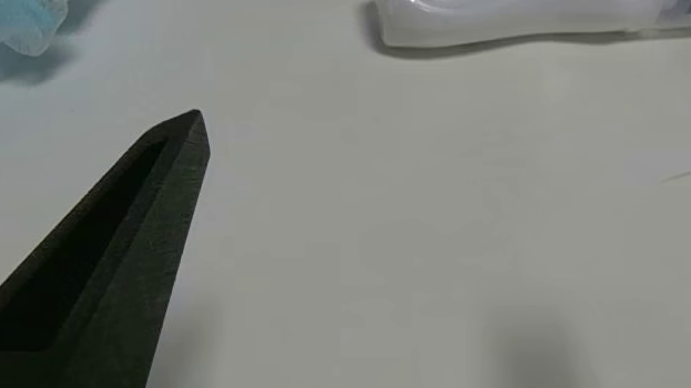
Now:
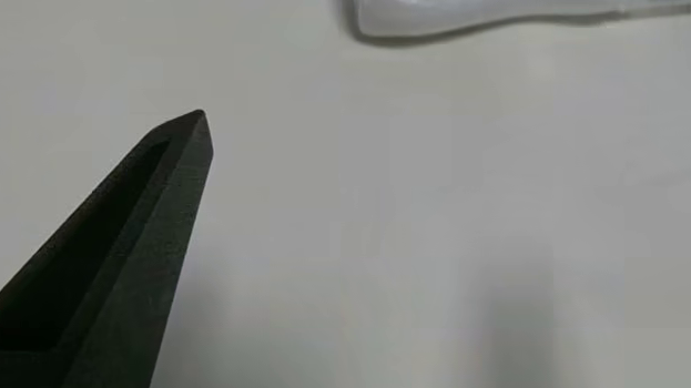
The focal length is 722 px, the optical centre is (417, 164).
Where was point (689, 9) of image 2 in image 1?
out of view
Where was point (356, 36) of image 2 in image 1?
[380, 48]
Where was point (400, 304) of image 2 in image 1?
[420, 278]
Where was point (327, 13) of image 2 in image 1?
[352, 31]
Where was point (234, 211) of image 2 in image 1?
[260, 193]
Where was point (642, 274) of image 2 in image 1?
[658, 258]
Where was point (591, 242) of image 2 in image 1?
[607, 228]
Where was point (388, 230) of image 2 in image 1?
[408, 213]
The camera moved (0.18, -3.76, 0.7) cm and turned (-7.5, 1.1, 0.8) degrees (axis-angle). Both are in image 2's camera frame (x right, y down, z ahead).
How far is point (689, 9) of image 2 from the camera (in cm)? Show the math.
Match in image 1: out of view, so can't triangulate
Depth ≈ 32.0 cm
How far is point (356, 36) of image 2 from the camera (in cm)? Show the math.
Match in image 1: (380, 48)
Lens distortion: small
Without the rotation = (380, 48) rotated by (7.5, -1.1, -0.8) degrees = (362, -51)
Disparity in y = -51 − 36 = -87 px
Pixels from centre = -51 − 164 = -215 px
Depth = (focal length × move down − pixels from centre × move ahead) ÷ disparity = (722 × (-3.76) − (-215) × 0.7) ÷ (-87) = (-2714.72 − (-150.5)) ÷ (-87) = -2564.22 ÷ (-87) = 29.5 cm
